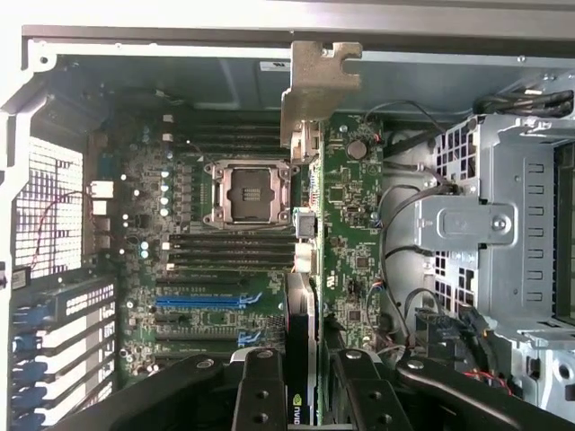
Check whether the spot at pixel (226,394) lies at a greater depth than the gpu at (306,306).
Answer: no
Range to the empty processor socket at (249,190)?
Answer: 38.2cm
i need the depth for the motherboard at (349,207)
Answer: 37.7cm
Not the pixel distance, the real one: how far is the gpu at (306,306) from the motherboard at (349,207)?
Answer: 25.2cm
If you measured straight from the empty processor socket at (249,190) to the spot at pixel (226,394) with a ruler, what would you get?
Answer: 29.9cm
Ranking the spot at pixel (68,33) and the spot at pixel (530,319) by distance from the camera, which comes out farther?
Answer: the spot at pixel (530,319)
